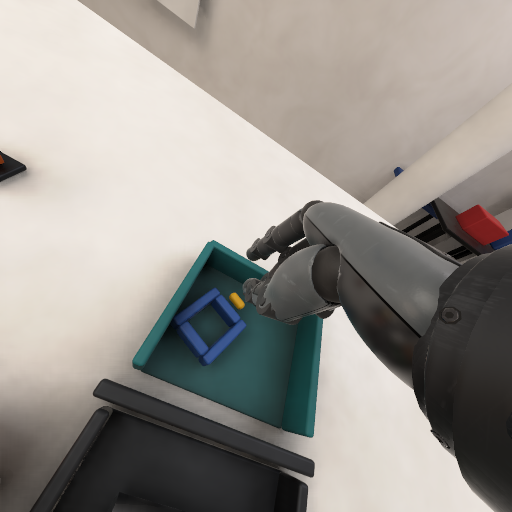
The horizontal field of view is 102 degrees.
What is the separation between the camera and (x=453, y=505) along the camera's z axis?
271 mm

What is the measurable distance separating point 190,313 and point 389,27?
2299mm

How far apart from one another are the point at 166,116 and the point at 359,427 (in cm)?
60.0

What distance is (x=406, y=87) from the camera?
1636mm

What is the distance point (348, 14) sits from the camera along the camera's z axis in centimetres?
145.8

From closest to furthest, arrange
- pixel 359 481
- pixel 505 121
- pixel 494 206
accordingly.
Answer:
1. pixel 359 481
2. pixel 505 121
3. pixel 494 206

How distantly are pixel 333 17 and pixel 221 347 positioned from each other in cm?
229.1

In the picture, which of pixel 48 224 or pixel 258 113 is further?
pixel 258 113

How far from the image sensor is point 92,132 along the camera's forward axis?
0.307 metres

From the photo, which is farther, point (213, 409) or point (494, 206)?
point (494, 206)

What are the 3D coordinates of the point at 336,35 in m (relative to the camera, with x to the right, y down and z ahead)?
(0.602, -1.648, 1.544)

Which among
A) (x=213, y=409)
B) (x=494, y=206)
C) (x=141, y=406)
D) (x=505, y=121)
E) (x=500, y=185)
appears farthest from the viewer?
(x=494, y=206)

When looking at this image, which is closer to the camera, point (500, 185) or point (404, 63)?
point (404, 63)

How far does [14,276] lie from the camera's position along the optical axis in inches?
7.41

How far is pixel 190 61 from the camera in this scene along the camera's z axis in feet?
6.264

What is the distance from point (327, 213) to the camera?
0.105 meters

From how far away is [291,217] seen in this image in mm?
146

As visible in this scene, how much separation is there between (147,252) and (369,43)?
2.239 meters

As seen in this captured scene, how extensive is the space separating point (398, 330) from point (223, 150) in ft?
1.524

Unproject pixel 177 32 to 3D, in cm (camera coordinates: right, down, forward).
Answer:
(-67.9, -193.4, 178.8)

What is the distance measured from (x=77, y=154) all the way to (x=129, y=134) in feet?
0.305

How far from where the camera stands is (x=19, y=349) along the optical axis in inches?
6.60

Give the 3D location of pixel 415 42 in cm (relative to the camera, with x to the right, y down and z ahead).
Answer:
(113.0, -151.2, 146.3)
